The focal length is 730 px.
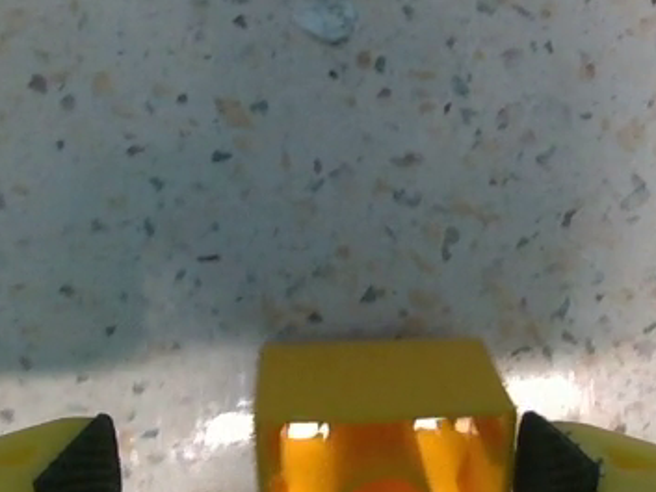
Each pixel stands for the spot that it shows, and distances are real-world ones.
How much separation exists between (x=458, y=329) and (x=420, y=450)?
0.061 ft

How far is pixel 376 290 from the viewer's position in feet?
0.35

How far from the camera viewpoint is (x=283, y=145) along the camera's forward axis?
0.10 metres

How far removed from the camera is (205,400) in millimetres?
112

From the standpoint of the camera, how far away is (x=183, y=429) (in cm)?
11.3

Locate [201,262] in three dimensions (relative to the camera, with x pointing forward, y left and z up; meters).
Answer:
(0.104, 0.018, -0.002)

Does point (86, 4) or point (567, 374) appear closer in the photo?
point (86, 4)

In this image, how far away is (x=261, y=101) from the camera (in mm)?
97

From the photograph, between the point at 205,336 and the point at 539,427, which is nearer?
the point at 539,427

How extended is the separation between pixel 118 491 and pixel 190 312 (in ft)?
0.09

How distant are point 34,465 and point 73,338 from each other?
0.03m

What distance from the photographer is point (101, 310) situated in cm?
10.6

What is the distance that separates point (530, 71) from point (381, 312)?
4.0 cm

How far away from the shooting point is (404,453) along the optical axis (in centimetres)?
9.2

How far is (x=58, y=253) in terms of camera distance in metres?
0.10

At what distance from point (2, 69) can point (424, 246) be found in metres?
0.06

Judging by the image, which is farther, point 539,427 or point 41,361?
point 41,361

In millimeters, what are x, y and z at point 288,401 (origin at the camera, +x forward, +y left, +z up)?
(91, 5, -19)

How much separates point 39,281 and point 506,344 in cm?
6.9

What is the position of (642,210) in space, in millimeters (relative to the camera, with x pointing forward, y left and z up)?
(105, -45, 5)

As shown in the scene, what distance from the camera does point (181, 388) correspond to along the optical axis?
0.11 meters
